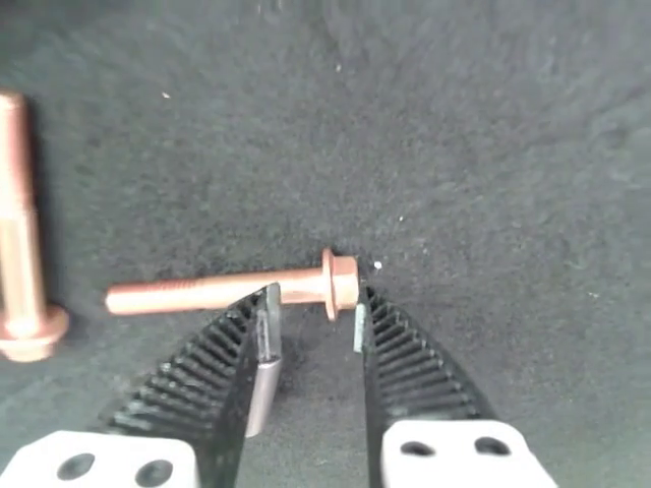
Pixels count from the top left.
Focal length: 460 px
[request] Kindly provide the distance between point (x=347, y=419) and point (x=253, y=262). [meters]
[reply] 0.070 m
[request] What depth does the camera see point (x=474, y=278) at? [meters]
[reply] 0.147 m
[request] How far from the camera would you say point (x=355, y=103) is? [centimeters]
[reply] 12.7 cm
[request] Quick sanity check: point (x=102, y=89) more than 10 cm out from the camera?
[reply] yes
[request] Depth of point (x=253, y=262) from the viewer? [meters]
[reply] 0.148 m
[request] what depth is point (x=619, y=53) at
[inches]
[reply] 4.7 in
